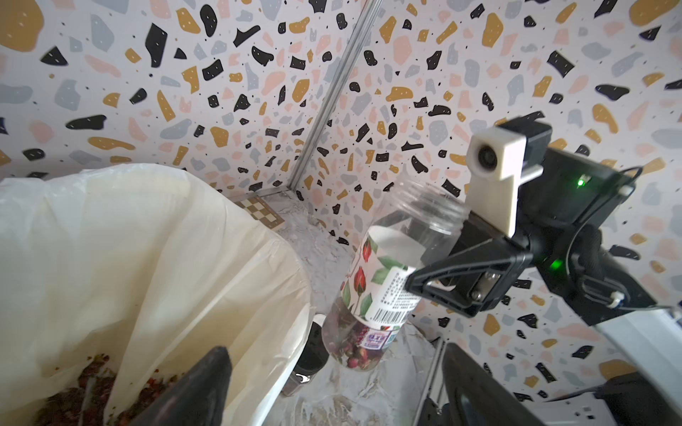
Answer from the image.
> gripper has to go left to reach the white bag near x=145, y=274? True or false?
True.
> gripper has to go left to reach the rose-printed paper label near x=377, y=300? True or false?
False.
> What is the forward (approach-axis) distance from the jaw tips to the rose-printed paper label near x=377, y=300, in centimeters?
8 cm.
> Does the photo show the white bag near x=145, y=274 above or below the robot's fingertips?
Above.
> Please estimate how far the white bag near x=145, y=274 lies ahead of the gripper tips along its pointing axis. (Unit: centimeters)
18 cm.
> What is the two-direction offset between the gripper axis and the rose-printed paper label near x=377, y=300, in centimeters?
3 cm to the right and 5 cm down.
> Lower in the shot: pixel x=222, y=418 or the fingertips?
Pixel x=222, y=418.
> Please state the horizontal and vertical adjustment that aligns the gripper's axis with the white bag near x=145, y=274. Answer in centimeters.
25 cm to the left and 11 cm down.
